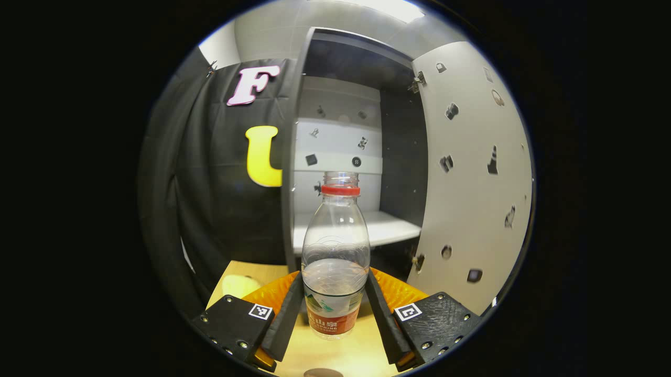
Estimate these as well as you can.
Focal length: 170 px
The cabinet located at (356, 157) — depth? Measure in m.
Around 0.625 m
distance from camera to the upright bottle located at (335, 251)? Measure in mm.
Around 110 mm
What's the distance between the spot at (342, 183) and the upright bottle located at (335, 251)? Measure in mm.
Around 55 mm
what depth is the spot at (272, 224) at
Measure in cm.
Around 71.8 cm
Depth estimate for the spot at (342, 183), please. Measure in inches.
Around 4.6 in
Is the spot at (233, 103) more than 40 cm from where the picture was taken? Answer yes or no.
Yes
